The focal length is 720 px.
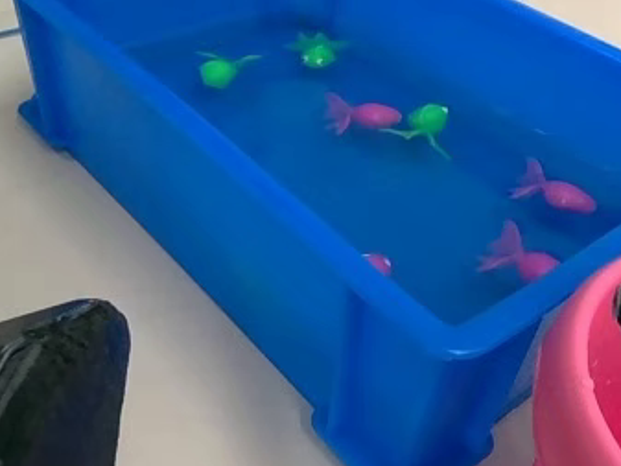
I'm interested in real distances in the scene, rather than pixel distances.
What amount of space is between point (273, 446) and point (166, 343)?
6.0 centimetres

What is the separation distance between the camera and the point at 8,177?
0.344 m

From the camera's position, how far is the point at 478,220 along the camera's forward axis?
319mm

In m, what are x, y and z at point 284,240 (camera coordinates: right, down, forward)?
(-0.008, 0.002, 0.216)

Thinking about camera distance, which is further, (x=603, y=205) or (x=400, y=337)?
(x=603, y=205)

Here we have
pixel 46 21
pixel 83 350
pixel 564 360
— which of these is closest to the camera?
pixel 83 350

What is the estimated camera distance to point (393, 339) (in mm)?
195

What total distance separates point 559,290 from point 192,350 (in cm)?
13.6

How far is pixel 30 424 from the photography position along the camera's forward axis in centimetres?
6.5

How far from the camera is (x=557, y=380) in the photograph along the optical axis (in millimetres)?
155

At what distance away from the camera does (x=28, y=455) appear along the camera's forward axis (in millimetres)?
64

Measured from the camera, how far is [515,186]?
34.0 centimetres

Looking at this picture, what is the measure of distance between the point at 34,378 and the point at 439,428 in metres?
0.156

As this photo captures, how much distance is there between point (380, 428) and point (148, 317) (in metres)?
0.108

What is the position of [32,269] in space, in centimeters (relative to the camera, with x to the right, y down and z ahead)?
(-11.3, 1.5, 29.6)

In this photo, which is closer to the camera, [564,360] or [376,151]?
[564,360]

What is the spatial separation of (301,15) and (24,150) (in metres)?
0.189

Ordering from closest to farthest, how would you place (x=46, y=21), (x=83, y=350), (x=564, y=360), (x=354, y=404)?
(x=83, y=350) → (x=564, y=360) → (x=354, y=404) → (x=46, y=21)

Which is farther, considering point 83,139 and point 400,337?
point 83,139

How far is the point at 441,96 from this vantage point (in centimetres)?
39.5

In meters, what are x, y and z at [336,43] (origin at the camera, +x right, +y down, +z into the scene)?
(0.016, -0.114, 0.440)

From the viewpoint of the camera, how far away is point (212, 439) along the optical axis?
0.239m

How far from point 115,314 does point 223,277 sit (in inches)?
6.81
